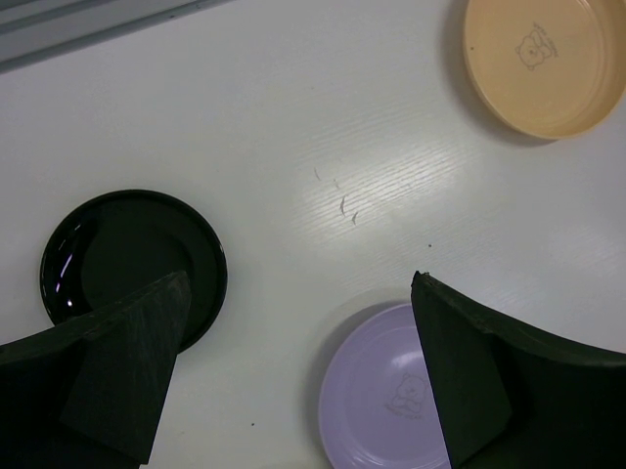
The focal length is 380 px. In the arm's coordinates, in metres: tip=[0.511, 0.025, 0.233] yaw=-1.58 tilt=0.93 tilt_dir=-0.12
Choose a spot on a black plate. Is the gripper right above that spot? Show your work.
Black plate: at (127, 238)
Spot straight below the gripper: (275, 266)
Offset right in the picture ≈ -0.128 m
Offset up in the picture ≈ 0.025 m
Picture right, in the arm's axes = (cos(yaw), sin(yaw)) = (cos(-1.58), sin(-1.58)) = (-0.009, -1.000)
Picture up, in the arm's axes = (-sin(yaw), cos(yaw)) = (1.000, -0.009)
Move = offset right * picture right + offset up * picture up = -0.128 * (-0.009, -1.000) + 0.025 * (1.000, -0.009) = (0.026, 0.128) m
Target = tip + move = (0.511, 0.025) + (0.026, 0.128) = (0.537, 0.153) m
Length of the move = sqrt(0.026^2 + 0.128^2) = 0.131 m
Lined up (within 0.02 m)? 0.131 >= 0.02, so no
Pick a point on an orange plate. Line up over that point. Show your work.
Orange plate: at (546, 59)
Spot straight below the gripper: (275, 266)
Offset right in the picture ≈ 0.287 m
Offset up in the picture ≈ 0.219 m
Picture right, in the arm's axes = (cos(yaw), sin(yaw)) = (cos(-1.58), sin(-1.58)) = (-0.009, -1.000)
Picture up, in the arm's axes = (-sin(yaw), cos(yaw)) = (1.000, -0.009)
Move = offset right * picture right + offset up * picture up = 0.287 * (-0.009, -1.000) + 0.219 * (1.000, -0.009) = (0.216, -0.289) m
Target = tip + move = (0.511, 0.025) + (0.216, -0.289) = (0.727, -0.264) m
Length of the move = sqrt(0.216^2 + (-0.289)^2) = 0.361 m
Lined up before the move (within 0.02 m)? 0.361 >= 0.02, so no
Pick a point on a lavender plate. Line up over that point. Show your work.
Lavender plate: at (379, 420)
Spot straight below the gripper: (275, 266)
Offset right in the picture ≈ 0.103 m
Offset up in the picture ≈ -0.156 m
Picture right, in the arm's axes = (cos(yaw), sin(yaw)) = (cos(-1.58), sin(-1.58)) = (-0.009, -1.000)
Picture up, in the arm's axes = (-sin(yaw), cos(yaw)) = (1.000, -0.009)
Move = offset right * picture right + offset up * picture up = 0.103 * (-0.009, -1.000) + (-0.156) * (1.000, -0.009) = (-0.157, -0.102) m
Target = tip + move = (0.511, 0.025) + (-0.157, -0.102) = (0.354, -0.077) m
Length of the move = sqrt((-0.157)^2 + (-0.102)^2) = 0.187 m
Lined up before the move (within 0.02 m)? 0.187 >= 0.02, so no
